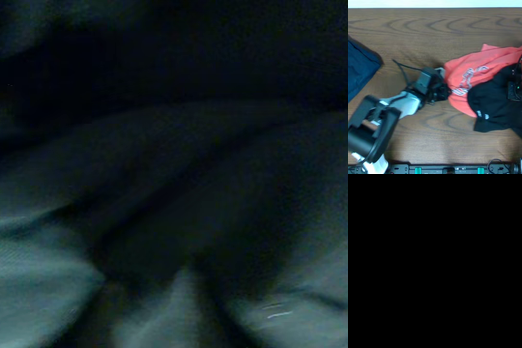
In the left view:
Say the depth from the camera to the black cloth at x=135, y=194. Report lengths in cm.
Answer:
About 10.9 cm
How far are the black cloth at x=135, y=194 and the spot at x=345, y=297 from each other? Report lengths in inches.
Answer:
About 4.8 in
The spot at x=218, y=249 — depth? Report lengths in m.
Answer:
About 0.116 m
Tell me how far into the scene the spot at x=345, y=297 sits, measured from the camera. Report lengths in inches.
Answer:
About 6.3 in
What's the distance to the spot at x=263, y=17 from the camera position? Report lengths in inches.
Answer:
About 3.8 in
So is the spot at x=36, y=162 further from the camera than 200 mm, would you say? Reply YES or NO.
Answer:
NO
